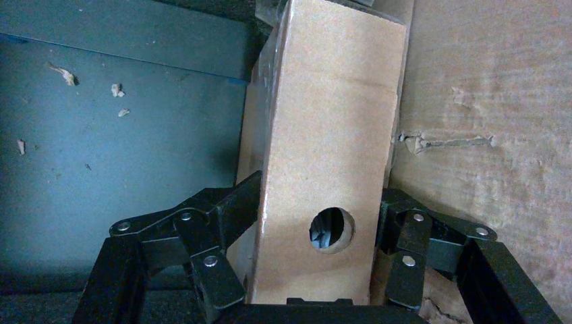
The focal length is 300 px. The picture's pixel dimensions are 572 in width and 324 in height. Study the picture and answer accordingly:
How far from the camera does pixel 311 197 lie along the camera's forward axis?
0.386 feet

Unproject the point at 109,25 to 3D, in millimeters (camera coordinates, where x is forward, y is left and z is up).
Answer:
(194, 119, 93)

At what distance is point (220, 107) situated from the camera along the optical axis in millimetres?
230

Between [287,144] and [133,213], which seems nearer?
[287,144]

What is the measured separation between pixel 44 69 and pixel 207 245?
0.190 meters

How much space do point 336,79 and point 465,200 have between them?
7.1 cm

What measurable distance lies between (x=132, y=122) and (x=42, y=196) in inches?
3.20

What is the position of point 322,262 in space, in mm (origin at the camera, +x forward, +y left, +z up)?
(121, -14, -40)

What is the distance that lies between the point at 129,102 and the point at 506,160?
224 millimetres

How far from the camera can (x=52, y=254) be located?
21.7 cm

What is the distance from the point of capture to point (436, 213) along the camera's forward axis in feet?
0.378

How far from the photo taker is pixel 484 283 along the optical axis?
89mm

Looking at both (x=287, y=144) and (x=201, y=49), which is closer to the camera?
(x=287, y=144)

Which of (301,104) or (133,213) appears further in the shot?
(133,213)

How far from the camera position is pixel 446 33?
5.12 inches

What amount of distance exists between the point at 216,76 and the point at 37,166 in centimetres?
14.0

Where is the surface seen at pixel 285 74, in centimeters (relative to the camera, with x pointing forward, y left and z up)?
(11.1, 0.1, 3.4)

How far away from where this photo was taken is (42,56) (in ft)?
0.623

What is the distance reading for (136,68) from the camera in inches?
8.15

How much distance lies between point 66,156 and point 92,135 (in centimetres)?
2.3

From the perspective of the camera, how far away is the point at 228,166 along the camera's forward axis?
24.2cm
